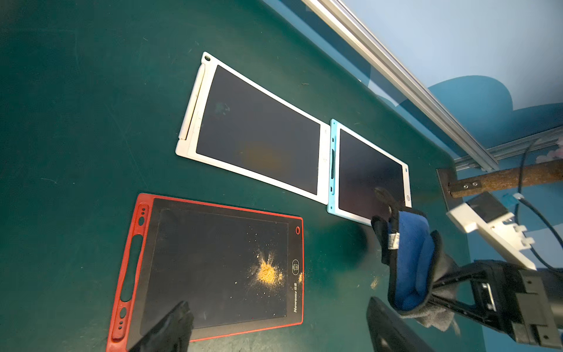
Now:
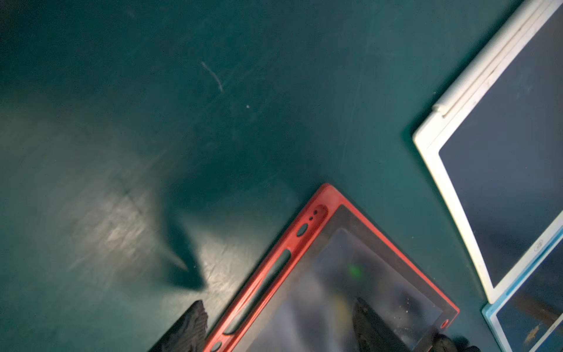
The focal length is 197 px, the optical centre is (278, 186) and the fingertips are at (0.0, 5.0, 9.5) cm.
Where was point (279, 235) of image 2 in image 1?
[128, 230]
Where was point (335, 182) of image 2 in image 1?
[146, 191]
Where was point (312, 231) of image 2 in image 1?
[145, 218]
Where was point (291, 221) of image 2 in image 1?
[131, 220]
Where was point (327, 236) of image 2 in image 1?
[157, 216]
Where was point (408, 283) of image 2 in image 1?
[241, 217]
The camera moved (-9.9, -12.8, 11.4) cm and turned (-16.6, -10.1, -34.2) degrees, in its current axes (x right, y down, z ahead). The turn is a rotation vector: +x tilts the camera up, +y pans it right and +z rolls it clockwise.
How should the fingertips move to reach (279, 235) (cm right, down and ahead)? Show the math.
Match in image 1: (128, 230)
Lens distortion: small
With the camera's turn undone = (128, 230) rotated by (16.6, 10.1, 34.2) degrees = (188, 98)
Disparity in y = 98 − 235 = -137 px
Pixels from centre = 98 − 186 = -88 px
Depth = (focal length × move down − pixels from centre × move ahead) ÷ disparity = (197 × (-12.8) − (-88) × 11.4) ÷ (-137) = (-2521.6 − (-1003.2)) ÷ (-137) = -1518.4 ÷ (-137) = 11.1 cm
Right of the camera ≈ 0.0 cm
Down from the camera ≈ 2.5 cm
Offset = (right, down, depth) − fingertips = (0.0, 2.5, 11.1) − (0.0, 5.0, 9.5) = (0.0, -2.5, 1.6) cm
Would closing now pinch that exact spot? no
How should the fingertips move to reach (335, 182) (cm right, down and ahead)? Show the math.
Match in image 1: (146, 191)
Lens distortion: small
With the camera's turn undone = (146, 191) rotated by (16.6, 10.1, 34.2) degrees = (217, 72)
Disparity in x = 217 − 335 = -118 px
Pixels from centre = 217 − 278 = -61 px
Depth = (focal length × move right − pixels from centre × move ahead) ÷ disparity = (197 × (-9.9) − (-61) × 11.4) ÷ (-118) = (-1950.3 − (-695.4)) ÷ (-118) = -1254.9 ÷ (-118) = 10.6 cm
Right of the camera = (x − centre x) × depth ÷ focal length = (335 − 278) × 10.6 ÷ 197 = 3.1 cm
Down from the camera = (y − centre y) × depth ÷ focal length = (182 − 186) × 10.6 ÷ 197 = -0.2 cm
Offset = (right, down, depth) − fingertips = (3.1, -0.2, 10.6) − (0.0, 5.0, 9.5) = (3.1, -5.2, 1.1) cm
Would closing now pinch that exact spot? no
